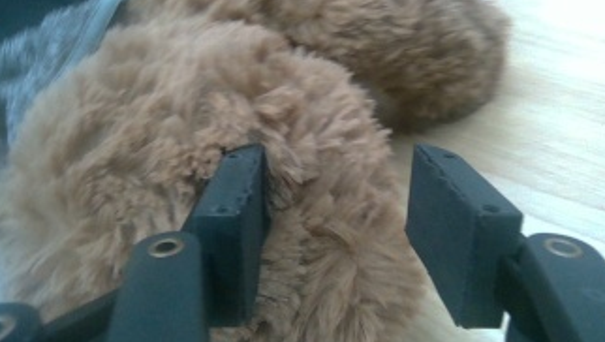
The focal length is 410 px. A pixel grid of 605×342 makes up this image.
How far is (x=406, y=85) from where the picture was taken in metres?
0.174

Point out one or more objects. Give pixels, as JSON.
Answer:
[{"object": "grey cloth", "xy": [46, 51]}]

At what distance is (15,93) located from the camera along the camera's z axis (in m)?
0.172

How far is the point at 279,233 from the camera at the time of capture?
9.4cm

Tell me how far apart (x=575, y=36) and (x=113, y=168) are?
211 mm

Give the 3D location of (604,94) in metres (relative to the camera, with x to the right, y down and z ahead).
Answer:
(0.129, -0.033, 0.172)

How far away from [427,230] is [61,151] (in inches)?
3.40

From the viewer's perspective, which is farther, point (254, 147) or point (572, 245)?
point (254, 147)

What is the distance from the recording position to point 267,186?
0.097 meters

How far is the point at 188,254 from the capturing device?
67 millimetres

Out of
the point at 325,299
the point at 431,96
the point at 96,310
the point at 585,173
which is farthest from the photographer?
the point at 431,96

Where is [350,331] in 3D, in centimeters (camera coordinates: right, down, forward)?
(1.1, 3.6, 9.3)

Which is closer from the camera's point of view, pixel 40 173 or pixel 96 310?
pixel 96 310

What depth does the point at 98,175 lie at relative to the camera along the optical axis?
0.096 m

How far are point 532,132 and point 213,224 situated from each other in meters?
0.159

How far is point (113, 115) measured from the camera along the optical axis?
0.321ft

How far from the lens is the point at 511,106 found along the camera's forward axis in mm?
189

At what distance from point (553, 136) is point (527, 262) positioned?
0.130 m
